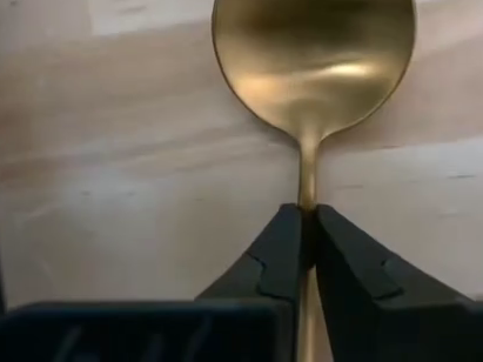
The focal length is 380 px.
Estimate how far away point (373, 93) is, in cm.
9.8
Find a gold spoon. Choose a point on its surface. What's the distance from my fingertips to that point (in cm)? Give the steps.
Where the fingertips would meet: pixel (307, 220), depth ≈ 11.0 cm
Gold spoon: pixel (314, 14), depth ≈ 9.6 cm
Ahead = object depth - fingertip depth = 9.6 - 11.0 = -1.4 cm
Right of the fingertips ≈ 0.0 cm
Down from the fingertips ≈ -5.4 cm
Straight-line distance = √(ahead² + right² + down²) = √((-1.4)² + 0.0² + (-5.4)²) = 5.6 cm
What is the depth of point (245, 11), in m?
0.098
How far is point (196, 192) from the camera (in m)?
0.117
